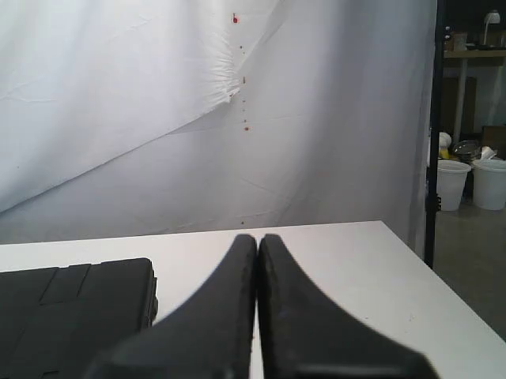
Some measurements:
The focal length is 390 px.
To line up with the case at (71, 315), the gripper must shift left.
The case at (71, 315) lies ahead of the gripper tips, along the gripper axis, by 22.6 centimetres.
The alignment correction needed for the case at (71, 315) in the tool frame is 18.3 centimetres left and 20.1 centimetres down.
